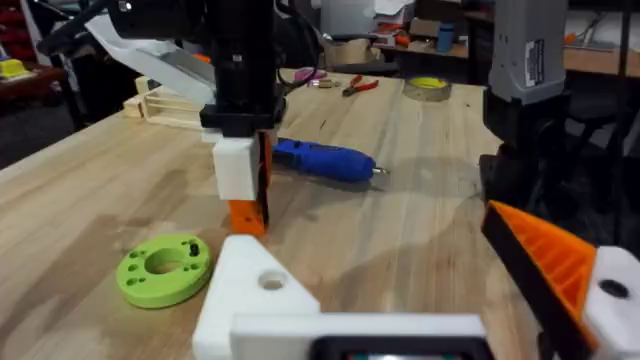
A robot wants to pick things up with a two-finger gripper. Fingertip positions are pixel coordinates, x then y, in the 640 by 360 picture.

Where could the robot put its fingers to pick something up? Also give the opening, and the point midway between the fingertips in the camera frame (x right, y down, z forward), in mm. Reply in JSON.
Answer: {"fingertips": [[159, 328], [168, 267]], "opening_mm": 73, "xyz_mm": [-145, 106, 346]}

